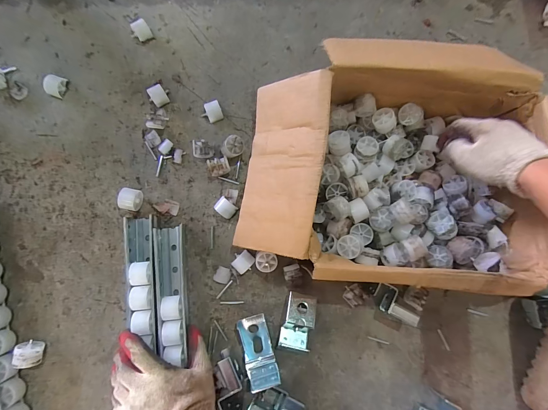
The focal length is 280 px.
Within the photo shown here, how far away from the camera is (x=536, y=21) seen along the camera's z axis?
578mm

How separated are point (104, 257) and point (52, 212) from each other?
0.374 ft

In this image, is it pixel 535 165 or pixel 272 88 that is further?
pixel 272 88

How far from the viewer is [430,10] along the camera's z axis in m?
0.563

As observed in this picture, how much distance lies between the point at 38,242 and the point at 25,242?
0.020 meters

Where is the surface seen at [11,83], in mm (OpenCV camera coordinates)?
(-442, -204, 467)

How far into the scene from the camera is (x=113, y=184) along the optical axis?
1.535 ft

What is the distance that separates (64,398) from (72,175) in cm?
34.7

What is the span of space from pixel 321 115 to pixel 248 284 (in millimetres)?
288

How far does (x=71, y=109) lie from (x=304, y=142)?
0.407m

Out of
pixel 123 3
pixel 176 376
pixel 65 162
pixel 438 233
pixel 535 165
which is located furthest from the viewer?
pixel 123 3

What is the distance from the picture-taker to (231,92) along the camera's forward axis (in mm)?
504

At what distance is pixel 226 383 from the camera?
40.2cm

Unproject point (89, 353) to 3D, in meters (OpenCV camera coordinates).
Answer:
(-0.290, 0.234, 0.435)

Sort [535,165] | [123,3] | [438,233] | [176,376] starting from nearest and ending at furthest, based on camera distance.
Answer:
[535,165] < [176,376] < [438,233] < [123,3]

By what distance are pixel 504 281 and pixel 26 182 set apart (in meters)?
0.728

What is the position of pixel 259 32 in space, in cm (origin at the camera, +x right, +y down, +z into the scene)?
(-2.7, -32.8, 52.6)

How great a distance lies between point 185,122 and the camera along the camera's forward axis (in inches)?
19.47

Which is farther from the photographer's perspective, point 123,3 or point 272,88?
point 123,3

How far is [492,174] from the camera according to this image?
1.143 ft

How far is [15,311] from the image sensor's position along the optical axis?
17.14 inches

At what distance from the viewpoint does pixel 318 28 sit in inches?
21.23
